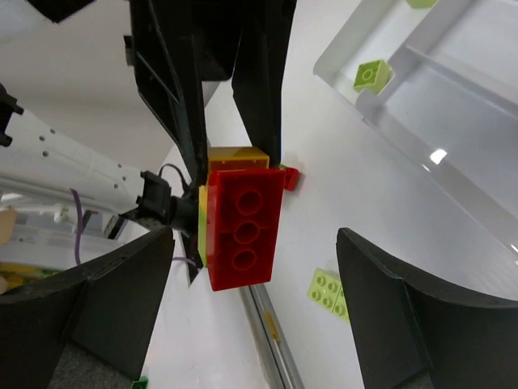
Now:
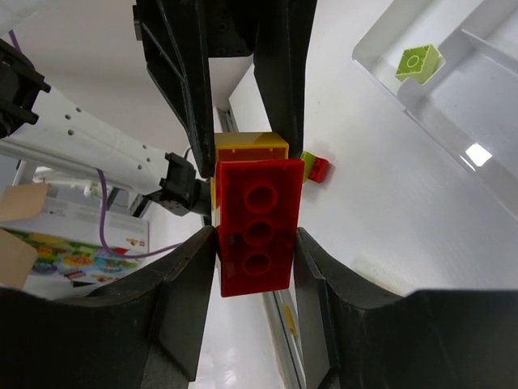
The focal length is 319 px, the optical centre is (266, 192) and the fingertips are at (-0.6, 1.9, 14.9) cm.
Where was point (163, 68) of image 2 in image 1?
[152, 91]
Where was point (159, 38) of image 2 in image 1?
[151, 64]
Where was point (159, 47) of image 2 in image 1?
[153, 71]
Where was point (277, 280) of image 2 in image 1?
[260, 275]
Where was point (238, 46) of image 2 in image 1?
[218, 72]
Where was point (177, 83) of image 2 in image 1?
[166, 104]
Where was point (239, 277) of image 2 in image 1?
[228, 272]
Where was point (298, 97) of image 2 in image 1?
[276, 115]
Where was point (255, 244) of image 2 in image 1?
[243, 243]
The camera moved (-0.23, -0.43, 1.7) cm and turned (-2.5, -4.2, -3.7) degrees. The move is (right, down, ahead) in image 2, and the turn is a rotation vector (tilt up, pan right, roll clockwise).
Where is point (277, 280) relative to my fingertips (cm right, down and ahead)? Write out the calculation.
In image 1: (260, 275)
Lens distortion: small
Without the rotation = (260, 275) rotated by (2.5, 4.2, 3.7) degrees = (278, 261)
Disparity in y = 261 - 280 = -19 px
Pixels from centre = 261 - 192 = 69 px
Depth = (focal length * move down - pixels from centre * move ahead) / disparity = (319 * (-0.43) - 69 * 1.7) / (-19) = (-137.17 - 117.3) / (-19) = -254.47 / (-19) = 13.4 cm
Right of the camera = (x - centre x) * depth / focal length = (277 - 266) * 13.4 / 319 = 0.5 cm
Down from the camera = (y - centre y) * depth / focal length = (280 - 192) * 13.4 / 319 = 3.7 cm
From the fingertips = (right, down, depth) - fingertips = (0.5, 3.7, 13.4) - (-0.6, 1.9, 14.9) = (1.1, 1.8, -1.5) cm
Is that point where the fingertips would close? yes
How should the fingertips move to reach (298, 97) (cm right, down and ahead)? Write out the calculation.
In image 1: (276, 115)
Lens distortion: small
Without the rotation = (276, 115) rotated by (2.5, 4.2, 3.7) degrees = (305, 101)
Disparity in x = 305 - 298 = 7 px, too small to triangulate
Depth ≈ 13.4 cm
Right of the camera = (x - centre x) * depth / focal length = (298 - 266) * 13.4 / 319 = 1.3 cm
Down from the camera = (y - centre y) * depth / focal length = (97 - 192) * 13.4 / 319 = -4.0 cm
From the fingertips = (right, down, depth) - fingertips = (1.3, -4.0, 13.4) - (-0.6, 1.9, 14.9) = (1.9, -5.9, -1.5) cm
Is that point where the fingertips would close? no
